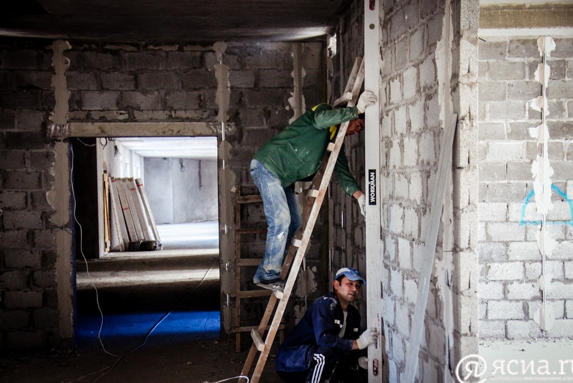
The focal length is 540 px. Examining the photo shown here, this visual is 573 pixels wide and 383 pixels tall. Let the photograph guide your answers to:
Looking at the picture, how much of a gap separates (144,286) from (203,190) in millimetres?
12592

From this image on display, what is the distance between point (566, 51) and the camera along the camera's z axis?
4359 millimetres

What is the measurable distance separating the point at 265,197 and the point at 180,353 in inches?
75.3

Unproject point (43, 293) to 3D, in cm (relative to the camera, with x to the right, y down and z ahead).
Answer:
(-228, 95, 511)

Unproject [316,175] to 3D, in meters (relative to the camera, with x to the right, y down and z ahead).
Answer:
(0.21, -0.11, 3.82)

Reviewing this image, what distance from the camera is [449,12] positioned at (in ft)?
8.62

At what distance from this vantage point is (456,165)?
2.56 m

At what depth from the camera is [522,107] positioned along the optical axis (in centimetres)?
438

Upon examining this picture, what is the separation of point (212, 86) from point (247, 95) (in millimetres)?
337

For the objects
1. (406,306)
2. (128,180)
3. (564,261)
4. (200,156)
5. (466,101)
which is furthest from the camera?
(200,156)

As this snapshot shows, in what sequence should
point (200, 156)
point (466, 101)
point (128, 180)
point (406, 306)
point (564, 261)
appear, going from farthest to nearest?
1. point (200, 156)
2. point (128, 180)
3. point (564, 261)
4. point (406, 306)
5. point (466, 101)

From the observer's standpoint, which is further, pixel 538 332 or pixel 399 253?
pixel 538 332

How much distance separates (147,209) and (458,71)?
36.6 ft

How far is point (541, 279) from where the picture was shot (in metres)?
4.44

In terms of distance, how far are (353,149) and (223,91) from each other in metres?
1.56

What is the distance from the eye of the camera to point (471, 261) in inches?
99.3

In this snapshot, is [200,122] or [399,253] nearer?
[399,253]

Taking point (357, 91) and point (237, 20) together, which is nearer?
point (357, 91)

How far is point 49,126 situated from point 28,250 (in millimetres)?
1176

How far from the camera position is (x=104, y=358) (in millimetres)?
4756

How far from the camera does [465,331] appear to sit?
2.53m

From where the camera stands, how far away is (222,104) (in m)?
5.19

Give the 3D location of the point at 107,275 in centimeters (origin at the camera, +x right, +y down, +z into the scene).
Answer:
(-285, 134, 869)
